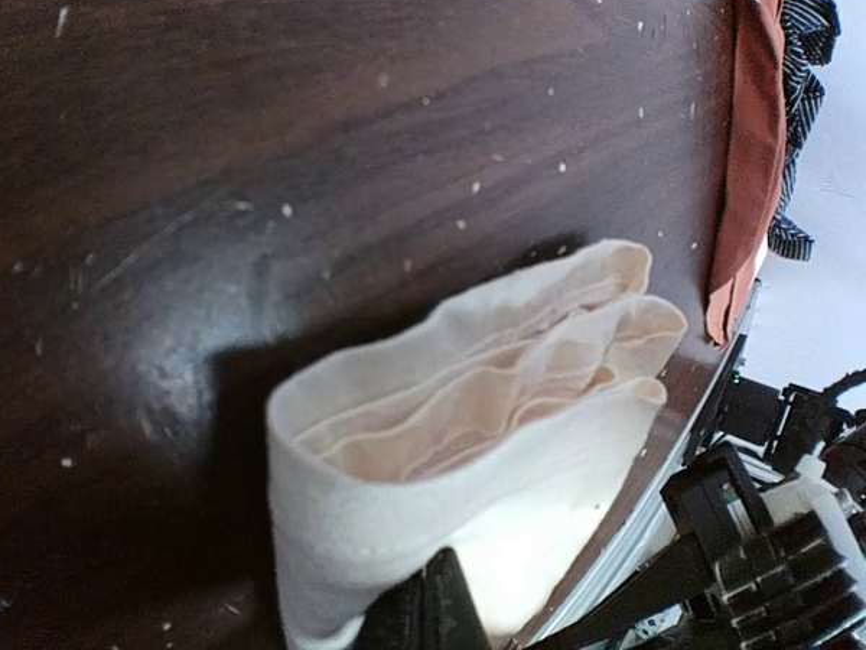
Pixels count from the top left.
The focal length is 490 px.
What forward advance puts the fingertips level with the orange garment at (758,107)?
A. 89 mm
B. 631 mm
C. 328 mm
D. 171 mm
D
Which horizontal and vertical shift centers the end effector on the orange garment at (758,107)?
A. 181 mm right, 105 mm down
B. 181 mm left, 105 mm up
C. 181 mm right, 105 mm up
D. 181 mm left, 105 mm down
C
